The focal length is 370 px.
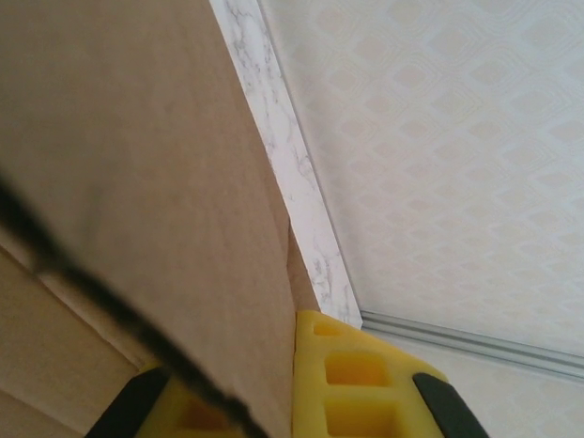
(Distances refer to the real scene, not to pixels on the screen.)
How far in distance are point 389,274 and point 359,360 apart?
62.1 cm

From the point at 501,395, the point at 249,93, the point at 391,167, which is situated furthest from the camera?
the point at 501,395

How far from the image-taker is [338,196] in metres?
0.55

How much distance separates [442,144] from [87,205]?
0.42 m

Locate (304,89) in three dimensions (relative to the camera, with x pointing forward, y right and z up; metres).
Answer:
(0.421, 0.014, 0.148)

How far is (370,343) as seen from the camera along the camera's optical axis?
0.243ft

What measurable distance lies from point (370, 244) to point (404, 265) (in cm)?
7.0

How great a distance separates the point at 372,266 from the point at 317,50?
40.4 cm

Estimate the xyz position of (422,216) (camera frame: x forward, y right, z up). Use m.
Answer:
(0.511, 0.182, 0.003)

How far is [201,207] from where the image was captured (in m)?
0.06

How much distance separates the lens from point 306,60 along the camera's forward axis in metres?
0.39

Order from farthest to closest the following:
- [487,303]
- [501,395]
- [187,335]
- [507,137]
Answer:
[501,395] → [487,303] → [507,137] → [187,335]

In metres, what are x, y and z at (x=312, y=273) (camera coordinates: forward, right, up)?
(0.503, 0.027, -0.075)

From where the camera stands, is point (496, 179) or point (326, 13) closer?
point (326, 13)

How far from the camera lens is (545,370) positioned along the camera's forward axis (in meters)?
0.66

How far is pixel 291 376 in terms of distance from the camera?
6.7 centimetres

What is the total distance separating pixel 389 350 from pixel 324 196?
48.3 centimetres

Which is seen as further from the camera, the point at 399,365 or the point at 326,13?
the point at 326,13

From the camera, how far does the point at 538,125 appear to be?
1.143 ft

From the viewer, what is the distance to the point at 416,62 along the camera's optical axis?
13.68 inches

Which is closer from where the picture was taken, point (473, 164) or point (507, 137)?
point (507, 137)

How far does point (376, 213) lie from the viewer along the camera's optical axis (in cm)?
54.6

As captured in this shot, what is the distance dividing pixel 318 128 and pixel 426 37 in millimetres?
167
